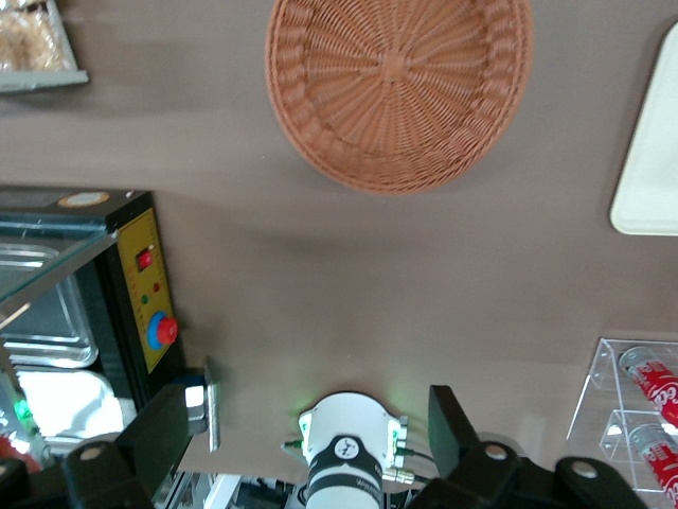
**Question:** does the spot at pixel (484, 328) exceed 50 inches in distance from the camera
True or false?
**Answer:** False.

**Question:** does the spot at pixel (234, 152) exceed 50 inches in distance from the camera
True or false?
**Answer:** False.

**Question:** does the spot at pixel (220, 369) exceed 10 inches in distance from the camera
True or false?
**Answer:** True.

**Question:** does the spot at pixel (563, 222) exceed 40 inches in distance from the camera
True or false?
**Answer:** False.

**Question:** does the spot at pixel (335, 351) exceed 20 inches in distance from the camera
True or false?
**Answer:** True.

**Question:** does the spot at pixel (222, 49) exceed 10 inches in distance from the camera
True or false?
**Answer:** True.

